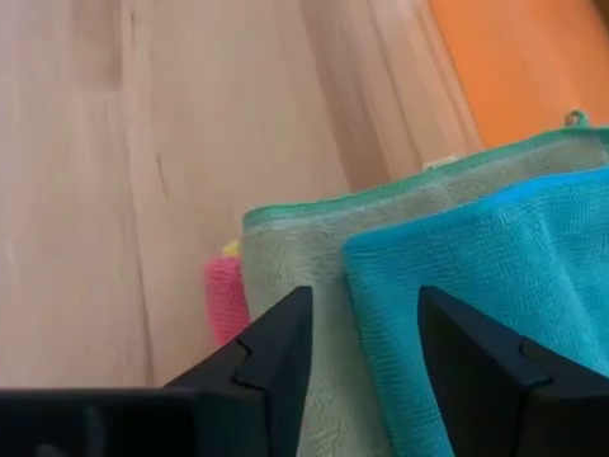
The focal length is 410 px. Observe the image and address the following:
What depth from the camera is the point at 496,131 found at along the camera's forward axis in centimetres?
27.4

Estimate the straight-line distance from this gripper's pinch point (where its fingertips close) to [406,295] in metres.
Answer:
0.036

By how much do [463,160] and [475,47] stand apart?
0.559ft

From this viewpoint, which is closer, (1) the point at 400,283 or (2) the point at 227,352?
(2) the point at 227,352

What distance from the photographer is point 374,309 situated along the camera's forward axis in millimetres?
139

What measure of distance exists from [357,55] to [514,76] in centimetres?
12.5

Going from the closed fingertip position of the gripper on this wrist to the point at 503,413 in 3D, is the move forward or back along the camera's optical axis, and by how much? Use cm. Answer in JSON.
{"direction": "back", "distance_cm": 4.5}

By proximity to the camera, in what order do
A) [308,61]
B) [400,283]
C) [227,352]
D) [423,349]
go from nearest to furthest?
[227,352] → [423,349] → [400,283] → [308,61]

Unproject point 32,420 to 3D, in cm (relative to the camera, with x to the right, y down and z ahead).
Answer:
(-2.4, 1.7, 3.7)

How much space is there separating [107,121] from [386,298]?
0.172 meters

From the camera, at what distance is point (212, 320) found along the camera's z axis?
196mm

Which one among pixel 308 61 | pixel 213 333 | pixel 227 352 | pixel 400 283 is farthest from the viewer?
pixel 308 61

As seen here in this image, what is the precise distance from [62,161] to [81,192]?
0.061 feet

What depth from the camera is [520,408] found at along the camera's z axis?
5.8 cm

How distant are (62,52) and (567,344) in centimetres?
27.2

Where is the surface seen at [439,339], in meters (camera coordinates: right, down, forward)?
(0.030, 0.024, 0.088)

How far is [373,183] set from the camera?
24.4 centimetres

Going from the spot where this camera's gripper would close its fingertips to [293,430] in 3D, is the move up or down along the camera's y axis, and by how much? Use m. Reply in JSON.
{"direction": "down", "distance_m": 0.020}

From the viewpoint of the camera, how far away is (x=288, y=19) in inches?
10.61

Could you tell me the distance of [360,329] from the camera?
14.3 cm

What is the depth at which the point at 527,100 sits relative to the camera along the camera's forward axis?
0.292 metres

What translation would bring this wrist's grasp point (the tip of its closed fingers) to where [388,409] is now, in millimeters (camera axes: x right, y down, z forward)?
(9, 40, 25)

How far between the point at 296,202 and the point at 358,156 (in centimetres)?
5.0

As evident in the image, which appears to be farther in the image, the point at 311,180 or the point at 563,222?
the point at 311,180

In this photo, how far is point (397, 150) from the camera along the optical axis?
25.5 cm

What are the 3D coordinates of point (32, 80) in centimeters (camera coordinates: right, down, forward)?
(-13.8, -7.5, 21.9)

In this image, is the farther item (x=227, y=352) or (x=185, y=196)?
(x=185, y=196)
